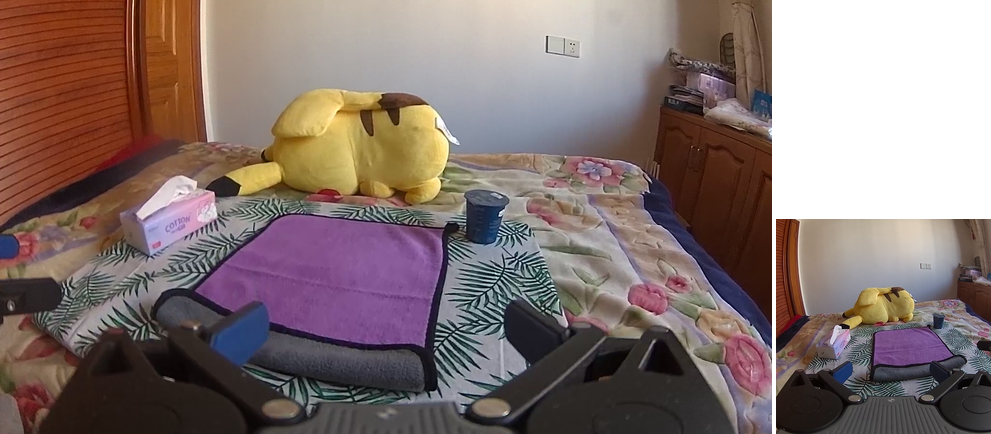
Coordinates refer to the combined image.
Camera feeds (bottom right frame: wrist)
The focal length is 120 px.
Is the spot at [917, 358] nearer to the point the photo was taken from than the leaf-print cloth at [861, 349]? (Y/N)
Y
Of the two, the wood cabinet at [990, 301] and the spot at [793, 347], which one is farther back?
the wood cabinet at [990, 301]
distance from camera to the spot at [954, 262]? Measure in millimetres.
1511 mm
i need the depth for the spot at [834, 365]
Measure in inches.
14.8 in
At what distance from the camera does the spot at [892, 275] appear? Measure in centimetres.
159.4 cm
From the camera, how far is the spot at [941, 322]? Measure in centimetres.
56.2 cm
